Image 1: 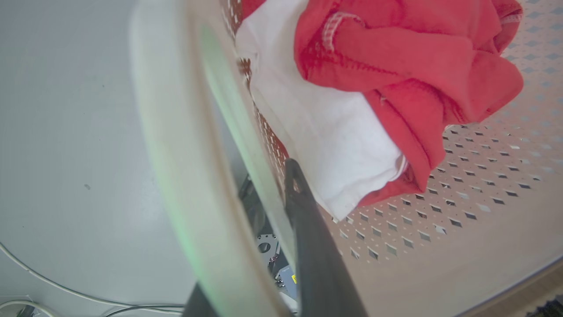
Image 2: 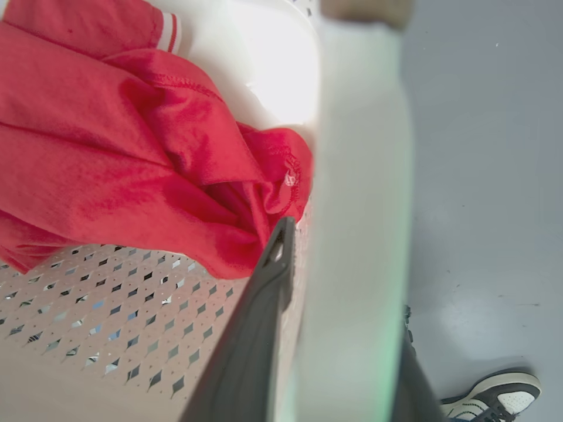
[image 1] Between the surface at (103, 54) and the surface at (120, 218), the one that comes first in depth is the surface at (103, 54).
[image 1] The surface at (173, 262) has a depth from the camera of 0.496 metres.
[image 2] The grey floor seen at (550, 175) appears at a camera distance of 0.386 metres.
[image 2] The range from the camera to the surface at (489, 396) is 0.529 metres.
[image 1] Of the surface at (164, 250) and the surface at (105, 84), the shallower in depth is the surface at (105, 84).
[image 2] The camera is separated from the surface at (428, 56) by 0.369 metres.
